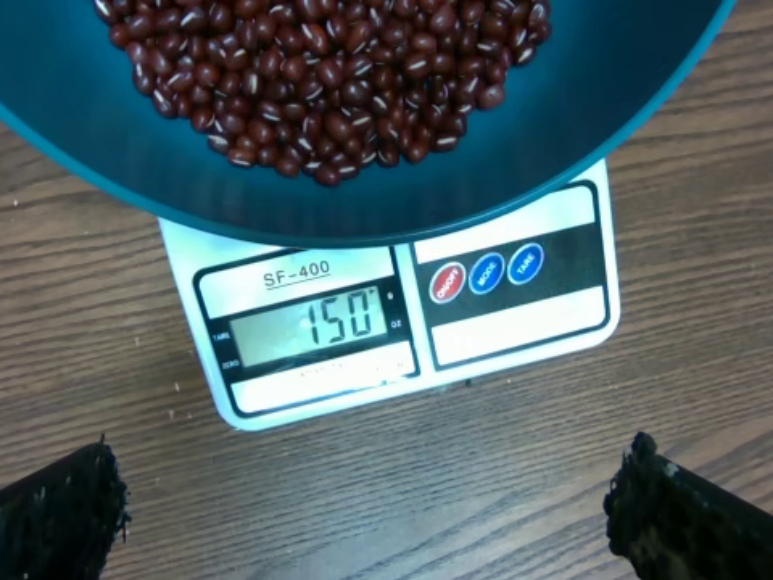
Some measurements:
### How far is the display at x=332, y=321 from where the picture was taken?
183 mm

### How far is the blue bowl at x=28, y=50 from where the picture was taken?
109 mm

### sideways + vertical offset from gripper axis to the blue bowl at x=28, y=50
left: 73 mm, then up: 70 mm

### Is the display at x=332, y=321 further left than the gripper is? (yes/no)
yes

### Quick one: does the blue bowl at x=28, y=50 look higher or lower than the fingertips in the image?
higher

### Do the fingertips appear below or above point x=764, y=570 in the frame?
above

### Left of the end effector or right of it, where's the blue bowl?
left

